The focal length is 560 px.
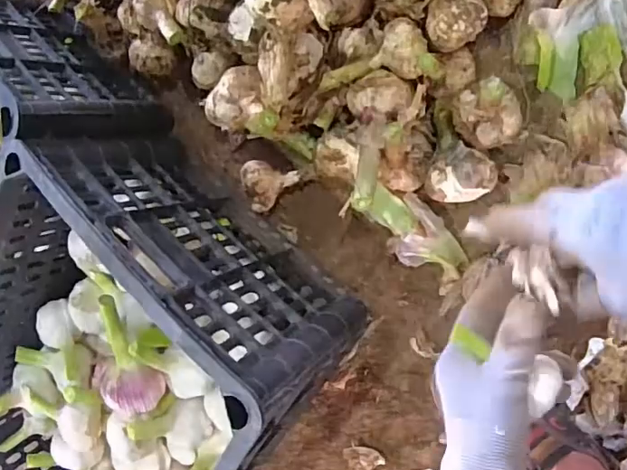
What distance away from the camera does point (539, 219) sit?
0.992 ft

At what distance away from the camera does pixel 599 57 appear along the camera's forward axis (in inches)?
15.81

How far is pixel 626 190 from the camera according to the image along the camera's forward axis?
27.5 centimetres

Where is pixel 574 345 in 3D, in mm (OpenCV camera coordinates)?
(235, 102, 460)

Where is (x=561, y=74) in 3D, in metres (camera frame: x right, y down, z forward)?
(0.201, -0.139, 0.420)

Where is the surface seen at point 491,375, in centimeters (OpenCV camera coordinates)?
(10.1, 8.2, 30.4)

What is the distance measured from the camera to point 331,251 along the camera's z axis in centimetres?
54.8

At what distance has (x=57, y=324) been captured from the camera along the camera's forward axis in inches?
20.80

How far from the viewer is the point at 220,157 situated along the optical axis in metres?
0.581

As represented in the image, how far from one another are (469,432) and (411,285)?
0.222 m

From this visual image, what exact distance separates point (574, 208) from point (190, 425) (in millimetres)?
420

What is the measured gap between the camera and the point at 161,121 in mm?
579

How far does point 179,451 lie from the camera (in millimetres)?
544

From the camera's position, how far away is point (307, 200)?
55.1 centimetres
